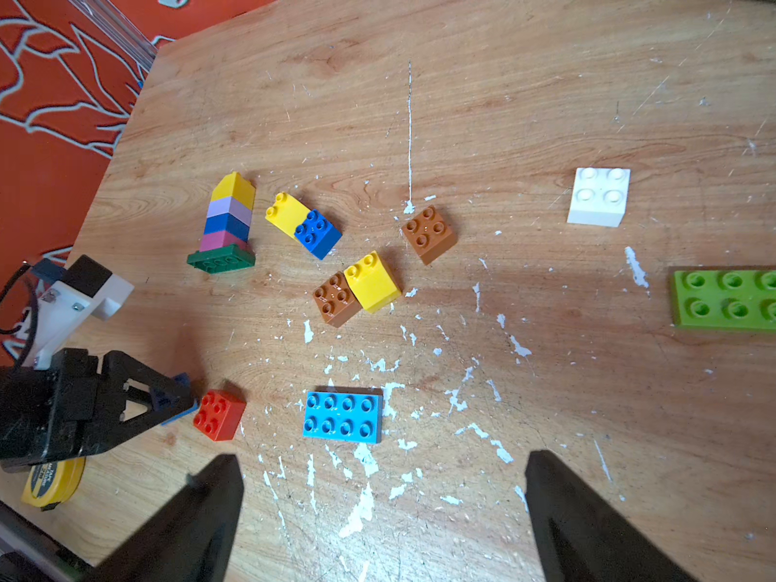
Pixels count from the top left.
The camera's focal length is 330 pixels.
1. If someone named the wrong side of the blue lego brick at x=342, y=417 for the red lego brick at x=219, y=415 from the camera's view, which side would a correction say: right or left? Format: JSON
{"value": "left"}
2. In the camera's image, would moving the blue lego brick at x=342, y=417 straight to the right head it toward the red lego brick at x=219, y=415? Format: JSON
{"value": "no"}
